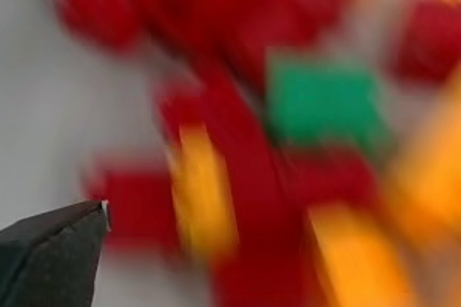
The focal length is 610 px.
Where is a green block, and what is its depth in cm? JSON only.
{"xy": [327, 101], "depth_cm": 20.9}
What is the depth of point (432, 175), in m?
0.197
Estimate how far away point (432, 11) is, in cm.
24.5
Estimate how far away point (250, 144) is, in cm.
19.2
